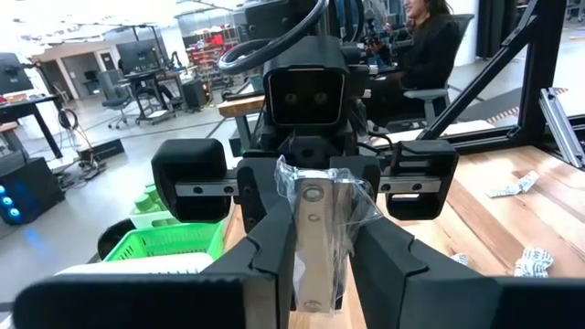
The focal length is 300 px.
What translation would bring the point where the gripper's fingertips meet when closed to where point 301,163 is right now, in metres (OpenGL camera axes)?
(-0.006, 0.021, -0.080)

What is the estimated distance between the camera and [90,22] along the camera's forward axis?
4751 millimetres

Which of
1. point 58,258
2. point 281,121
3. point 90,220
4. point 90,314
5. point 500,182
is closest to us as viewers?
point 90,314

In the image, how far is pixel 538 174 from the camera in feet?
1.60

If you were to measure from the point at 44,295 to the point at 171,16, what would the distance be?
19.103ft

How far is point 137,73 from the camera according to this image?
16.288 feet

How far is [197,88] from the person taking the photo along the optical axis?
5.12m

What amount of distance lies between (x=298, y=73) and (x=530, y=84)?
0.57 meters

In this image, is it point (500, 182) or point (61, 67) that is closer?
point (500, 182)

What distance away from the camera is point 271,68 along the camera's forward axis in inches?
6.70

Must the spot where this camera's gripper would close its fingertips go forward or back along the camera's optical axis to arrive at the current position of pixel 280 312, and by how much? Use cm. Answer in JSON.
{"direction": "back", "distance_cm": 3.8}

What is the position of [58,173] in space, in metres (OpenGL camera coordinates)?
(-2.744, -0.073, -3.413)

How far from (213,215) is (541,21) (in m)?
0.62

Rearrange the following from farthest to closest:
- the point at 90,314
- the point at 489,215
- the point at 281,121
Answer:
the point at 489,215
the point at 281,121
the point at 90,314

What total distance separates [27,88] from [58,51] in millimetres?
1654

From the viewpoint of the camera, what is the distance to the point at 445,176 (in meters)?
0.18

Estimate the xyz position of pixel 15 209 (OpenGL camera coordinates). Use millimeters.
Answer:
(-2528, -388, -2651)

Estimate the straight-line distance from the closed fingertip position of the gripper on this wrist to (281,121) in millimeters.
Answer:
99

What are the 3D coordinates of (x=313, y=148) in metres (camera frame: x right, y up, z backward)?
(0.012, 0.012, -0.190)

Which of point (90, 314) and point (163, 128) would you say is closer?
point (90, 314)

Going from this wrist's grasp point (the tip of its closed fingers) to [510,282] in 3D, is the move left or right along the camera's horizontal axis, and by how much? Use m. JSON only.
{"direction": "right", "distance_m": 0.016}

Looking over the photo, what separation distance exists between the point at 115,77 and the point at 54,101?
1463mm

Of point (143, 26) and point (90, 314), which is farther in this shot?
point (143, 26)

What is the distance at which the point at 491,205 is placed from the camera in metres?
0.44

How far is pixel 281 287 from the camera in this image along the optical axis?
7.1cm

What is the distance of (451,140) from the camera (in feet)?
2.09
